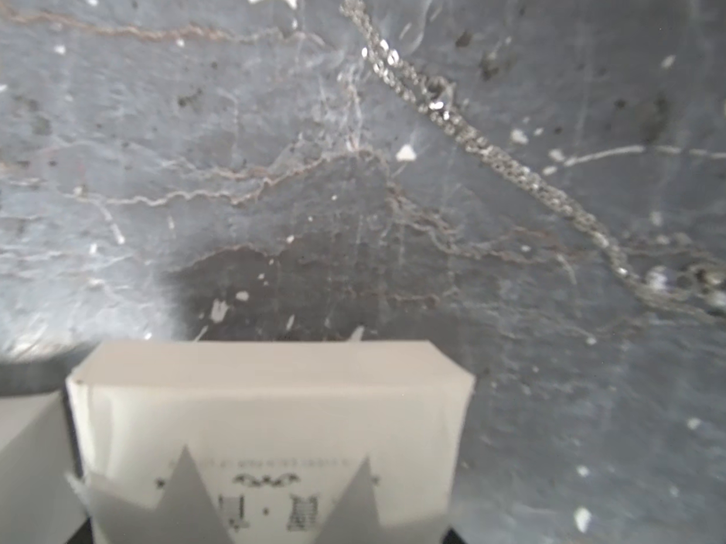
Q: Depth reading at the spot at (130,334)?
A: The camera is 9.3 centimetres from the spot at (130,334).
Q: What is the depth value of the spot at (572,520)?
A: Approximately 13.0 centimetres.
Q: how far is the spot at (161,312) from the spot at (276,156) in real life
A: roughly 4.8 centimetres
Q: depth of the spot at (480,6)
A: Its depth is about 9.9 centimetres.
